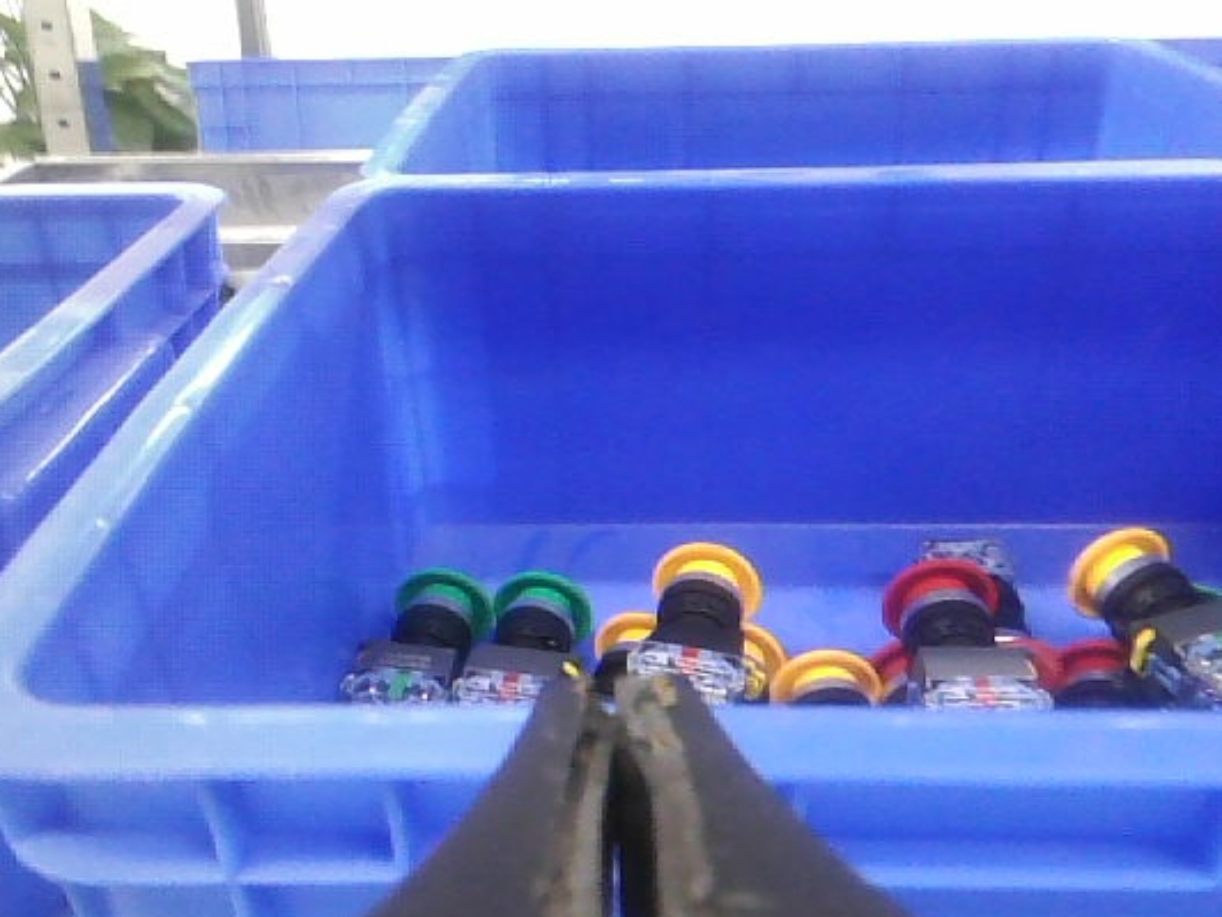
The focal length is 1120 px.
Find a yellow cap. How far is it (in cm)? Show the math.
Pixel: (1122, 545)
Endpoints: (1071, 598), (1153, 532)
Apparent size = √((1153 − 1071)² + (598 − 532)²) = 105 px
True size ≈ 3.6 cm
Depth = focal length × true size ÷ apparent size = 1120 × 3.6 ÷ 105 = 38.4 cm
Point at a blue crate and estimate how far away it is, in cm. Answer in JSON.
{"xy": [1004, 99], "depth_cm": 71.4}
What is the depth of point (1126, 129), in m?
0.665
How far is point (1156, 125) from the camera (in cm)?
62.8
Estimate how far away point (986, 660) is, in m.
0.355
